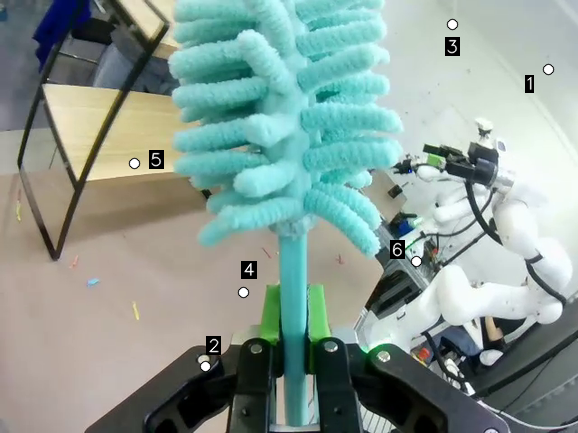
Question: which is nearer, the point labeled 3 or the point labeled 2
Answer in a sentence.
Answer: Checking the point labeled 3 against the point labeled 2, the one with less depth is the point labeled 2.

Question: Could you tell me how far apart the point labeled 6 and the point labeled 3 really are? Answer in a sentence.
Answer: As the crow flies, the point labeled 6 to the point labeled 3 is 103.6 inches.

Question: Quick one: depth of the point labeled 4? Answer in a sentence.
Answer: The camera sees the point labeled 4 at a depth of 24.9 inches.

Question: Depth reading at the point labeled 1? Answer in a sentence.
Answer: The image puts the point labeled 1 at a depth of 79.4 inches.

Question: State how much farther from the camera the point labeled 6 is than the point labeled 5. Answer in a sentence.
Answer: The point labeled 6 sits deeper in the scene than the point labeled 5, by 60.9 inches.

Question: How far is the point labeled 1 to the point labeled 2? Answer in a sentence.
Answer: The segment joining the point labeled 1 and the point labeled 2 has a length of 130.6 inches.

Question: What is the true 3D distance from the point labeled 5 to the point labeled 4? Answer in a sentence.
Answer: The straight-line distance between the point labeled 5 and the point labeled 4 is 13.3 inches.

